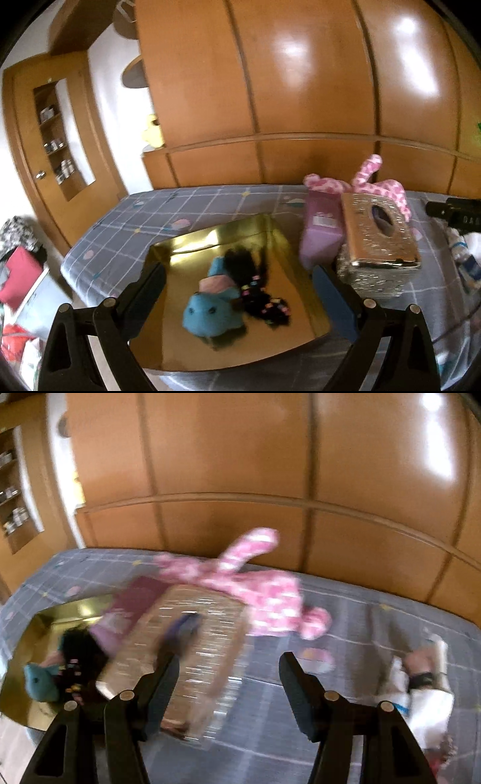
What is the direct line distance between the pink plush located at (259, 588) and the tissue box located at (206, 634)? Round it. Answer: The vector from the pink plush located at (259, 588) to the tissue box located at (206, 634) has a length of 4 inches.
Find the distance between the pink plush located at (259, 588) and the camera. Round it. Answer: From where the picture was taken, the pink plush located at (259, 588) is about 10 inches away.
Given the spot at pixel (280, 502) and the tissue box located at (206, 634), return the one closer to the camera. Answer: Of the two, the spot at pixel (280, 502) and the tissue box located at (206, 634), the one nearest the camera is the tissue box located at (206, 634).
